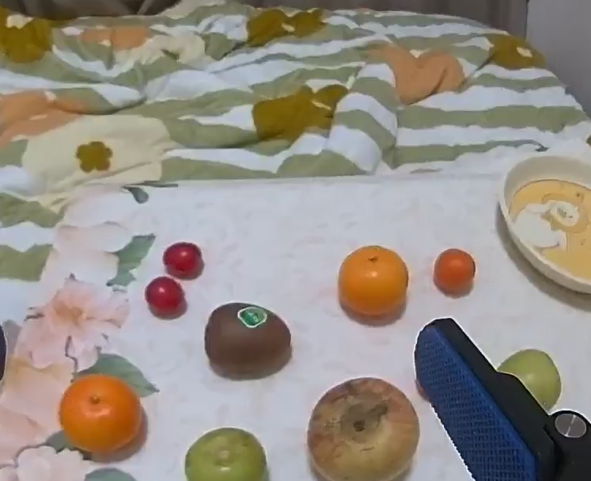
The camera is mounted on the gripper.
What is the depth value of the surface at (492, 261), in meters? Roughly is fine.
0.45 m
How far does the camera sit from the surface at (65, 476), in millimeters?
294 mm
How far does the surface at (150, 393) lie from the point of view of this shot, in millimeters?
351 mm
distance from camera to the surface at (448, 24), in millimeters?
1285 mm
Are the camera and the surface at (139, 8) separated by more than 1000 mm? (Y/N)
Y
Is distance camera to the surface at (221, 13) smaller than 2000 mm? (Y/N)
Y
